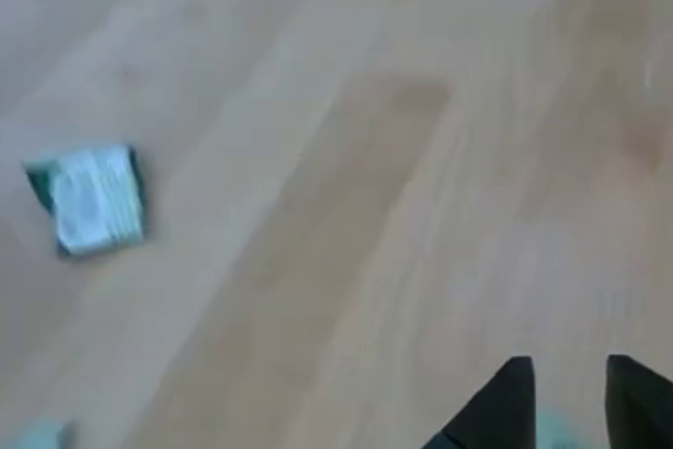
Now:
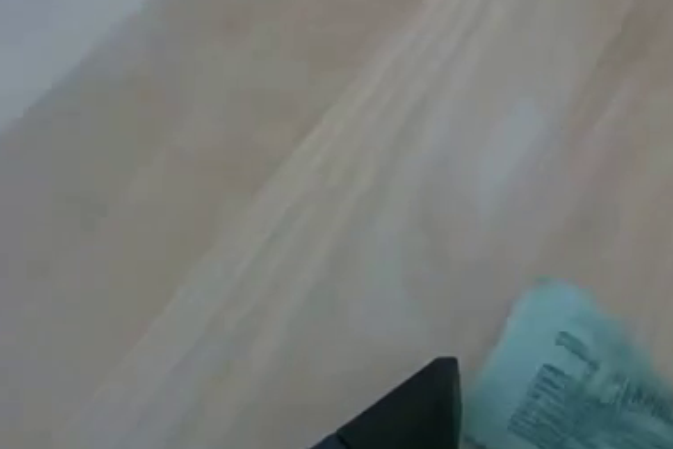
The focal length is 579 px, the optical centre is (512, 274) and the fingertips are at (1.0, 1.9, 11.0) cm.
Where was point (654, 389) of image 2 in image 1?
[584, 447]
